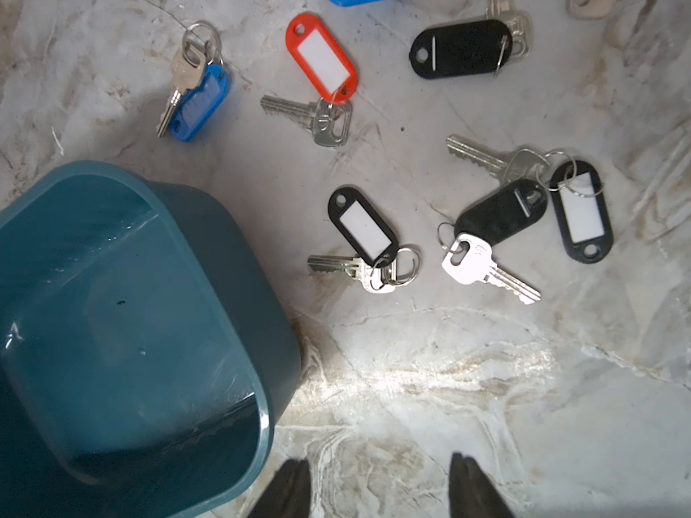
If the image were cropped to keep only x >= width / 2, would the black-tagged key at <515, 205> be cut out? no
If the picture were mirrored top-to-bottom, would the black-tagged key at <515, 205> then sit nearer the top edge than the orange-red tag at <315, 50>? yes
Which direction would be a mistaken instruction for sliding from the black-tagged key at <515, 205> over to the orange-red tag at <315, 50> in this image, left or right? right
